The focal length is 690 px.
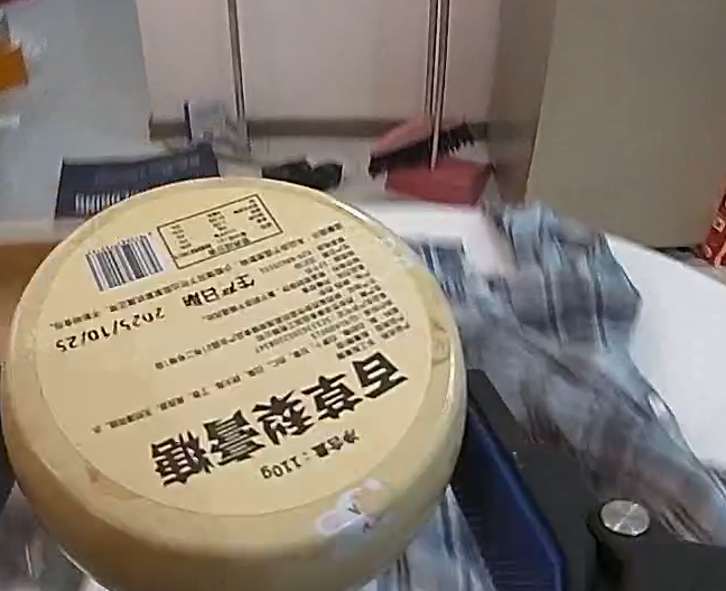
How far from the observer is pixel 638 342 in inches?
17.45

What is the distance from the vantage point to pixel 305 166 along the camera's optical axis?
174.8cm

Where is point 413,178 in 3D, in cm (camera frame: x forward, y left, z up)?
(170.3, -13.0, 28.6)

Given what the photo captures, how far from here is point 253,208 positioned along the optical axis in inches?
4.27

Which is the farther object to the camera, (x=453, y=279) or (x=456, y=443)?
(x=453, y=279)

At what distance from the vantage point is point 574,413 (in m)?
0.351

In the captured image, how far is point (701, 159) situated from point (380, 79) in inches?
33.80

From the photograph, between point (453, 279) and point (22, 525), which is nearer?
point (22, 525)

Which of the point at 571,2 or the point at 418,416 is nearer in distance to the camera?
the point at 418,416

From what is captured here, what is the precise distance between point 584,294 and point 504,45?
4.304 ft

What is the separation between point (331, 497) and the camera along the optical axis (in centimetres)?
8.2

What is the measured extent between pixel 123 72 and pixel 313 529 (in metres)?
2.357

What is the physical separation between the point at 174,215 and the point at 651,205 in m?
1.574

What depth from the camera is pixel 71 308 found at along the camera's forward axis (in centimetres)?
9.3

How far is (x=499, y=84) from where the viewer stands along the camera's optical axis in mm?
1656

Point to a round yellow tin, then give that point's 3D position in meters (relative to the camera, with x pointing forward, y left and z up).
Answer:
[235, 402], at (0.088, 0.016, -0.014)

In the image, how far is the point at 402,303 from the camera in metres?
0.102

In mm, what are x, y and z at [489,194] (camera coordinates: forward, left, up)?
(1740, -327, 249)
